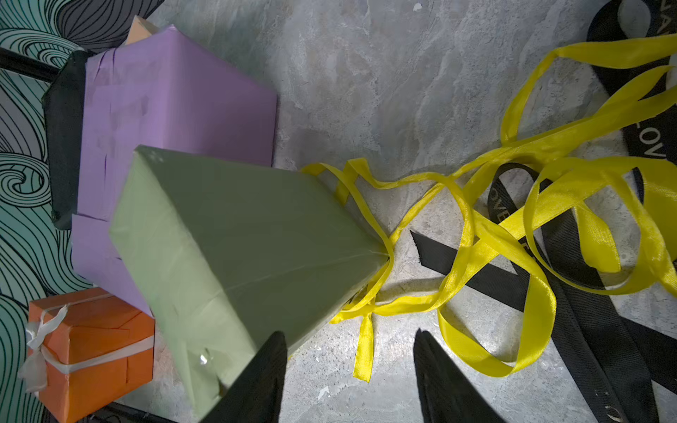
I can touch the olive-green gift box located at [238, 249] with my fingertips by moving two inches left, zero inches up and two inches forward.
